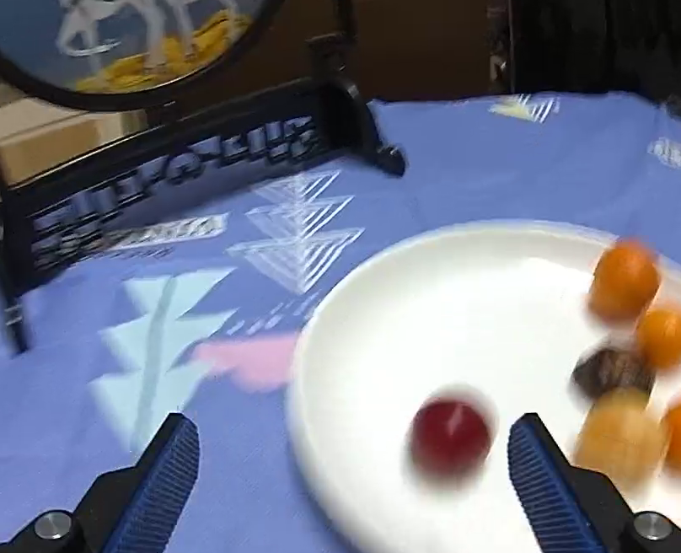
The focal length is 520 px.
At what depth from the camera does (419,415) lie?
0.22 meters

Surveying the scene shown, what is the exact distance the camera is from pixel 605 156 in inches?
19.20

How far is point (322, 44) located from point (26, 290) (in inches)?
14.11

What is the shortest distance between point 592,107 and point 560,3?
0.56 meters

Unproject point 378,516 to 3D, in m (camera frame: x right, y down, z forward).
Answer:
(0.015, 0.098, 0.196)

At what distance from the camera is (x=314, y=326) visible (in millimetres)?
273

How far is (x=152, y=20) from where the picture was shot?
14.53 inches

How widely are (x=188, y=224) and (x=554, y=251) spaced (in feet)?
1.02

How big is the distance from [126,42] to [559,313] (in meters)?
0.38

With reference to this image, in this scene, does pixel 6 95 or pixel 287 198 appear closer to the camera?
pixel 287 198

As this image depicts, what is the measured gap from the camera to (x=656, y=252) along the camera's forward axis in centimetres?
35.2

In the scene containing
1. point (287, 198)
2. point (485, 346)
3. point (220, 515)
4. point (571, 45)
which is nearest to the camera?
point (220, 515)

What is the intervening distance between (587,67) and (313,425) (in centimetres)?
117.7

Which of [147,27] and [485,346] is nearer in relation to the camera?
[485,346]

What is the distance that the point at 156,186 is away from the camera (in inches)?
17.31

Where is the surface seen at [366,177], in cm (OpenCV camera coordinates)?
(2.5, -9.7, 50.2)

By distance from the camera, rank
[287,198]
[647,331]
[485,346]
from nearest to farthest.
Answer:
[647,331] → [485,346] → [287,198]

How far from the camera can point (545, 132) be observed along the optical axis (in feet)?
1.82

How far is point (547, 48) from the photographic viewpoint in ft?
3.45

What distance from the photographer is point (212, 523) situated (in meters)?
0.22

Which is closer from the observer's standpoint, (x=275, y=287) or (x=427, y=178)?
(x=275, y=287)

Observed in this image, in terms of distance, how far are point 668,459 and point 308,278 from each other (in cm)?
26.3

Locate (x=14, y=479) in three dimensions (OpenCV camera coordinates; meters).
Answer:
(-0.191, 0.116, 0.242)
